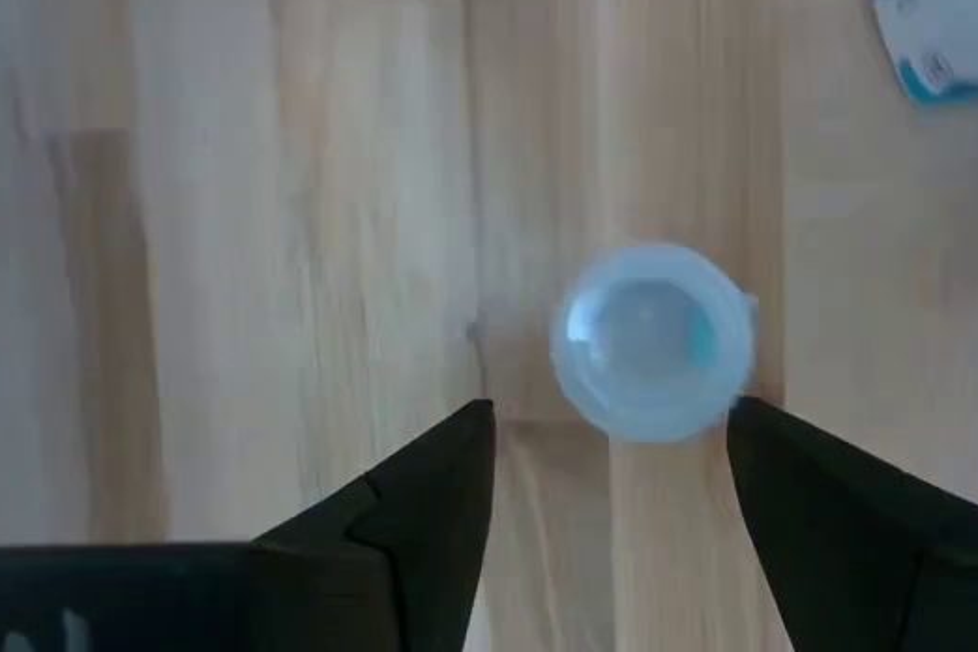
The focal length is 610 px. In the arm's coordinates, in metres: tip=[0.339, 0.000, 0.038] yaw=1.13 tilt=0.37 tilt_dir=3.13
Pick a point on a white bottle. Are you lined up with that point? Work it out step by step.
White bottle: at (975, 30)
Spot straight below the gripper: (623, 393)
Offset right in the image ≈ 0.067 m
Offset up in the image ≈ 0.072 m
Image right, in the arm's axes = (cos(yaw), sin(yaw)) = (cos(1.13), sin(1.13)) = (0.427, 0.904)
Image up, in the arm's axes = (-sin(yaw), cos(yaw)) = (-0.904, 0.427)
Move = offset right × image right + offset up × image up = 0.067 × (0.427, 0.904) + 0.072 × (-0.904, 0.427) = (-0.036, 0.091) m
Target = tip + move = (0.339, 0.000) + (-0.036, 0.091) = (0.303, 0.091) m
Length of the move = √((-0.036)² + 0.091²) = 0.098 m
Lined up (within 0.02 m)? 0.098 ≥ 0.02, so no
